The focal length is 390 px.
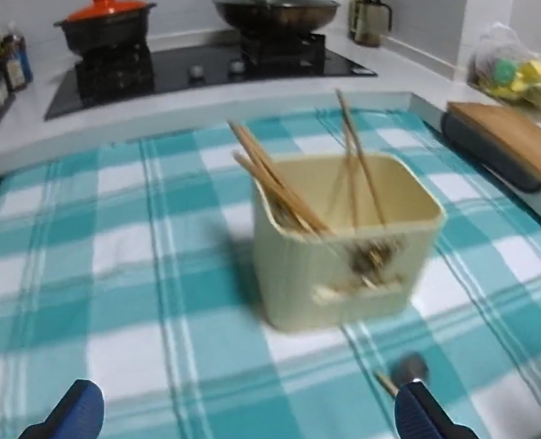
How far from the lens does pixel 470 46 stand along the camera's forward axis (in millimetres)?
874

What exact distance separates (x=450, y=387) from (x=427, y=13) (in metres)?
1.03

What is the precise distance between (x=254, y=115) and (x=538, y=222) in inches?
21.60

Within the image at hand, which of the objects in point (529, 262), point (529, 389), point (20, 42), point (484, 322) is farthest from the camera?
point (20, 42)

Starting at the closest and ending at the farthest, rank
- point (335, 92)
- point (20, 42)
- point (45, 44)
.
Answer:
point (335, 92) < point (20, 42) < point (45, 44)

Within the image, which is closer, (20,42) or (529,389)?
(529,389)

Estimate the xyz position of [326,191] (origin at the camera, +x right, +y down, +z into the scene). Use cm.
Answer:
(6.1, -3.1, 42.1)

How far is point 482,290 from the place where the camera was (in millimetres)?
418

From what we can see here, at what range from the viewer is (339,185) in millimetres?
421

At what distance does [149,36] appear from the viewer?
107.2 cm

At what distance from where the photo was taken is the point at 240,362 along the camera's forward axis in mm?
337

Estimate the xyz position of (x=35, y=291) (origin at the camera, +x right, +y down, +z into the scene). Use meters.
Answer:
(-0.279, 0.077, 0.394)

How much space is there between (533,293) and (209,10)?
113.5 cm

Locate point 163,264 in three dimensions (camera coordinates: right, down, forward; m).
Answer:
(-0.123, 0.050, 0.434)

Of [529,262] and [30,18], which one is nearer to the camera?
[529,262]

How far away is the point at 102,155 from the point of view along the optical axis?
0.64 m

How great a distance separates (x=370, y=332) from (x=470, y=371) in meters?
0.11

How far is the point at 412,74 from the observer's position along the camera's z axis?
930mm

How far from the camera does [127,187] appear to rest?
0.56 metres

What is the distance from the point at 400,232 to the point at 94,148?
0.56 metres

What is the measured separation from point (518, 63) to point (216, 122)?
0.74 meters

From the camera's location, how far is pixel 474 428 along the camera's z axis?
0.28m

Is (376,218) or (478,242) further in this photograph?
(478,242)
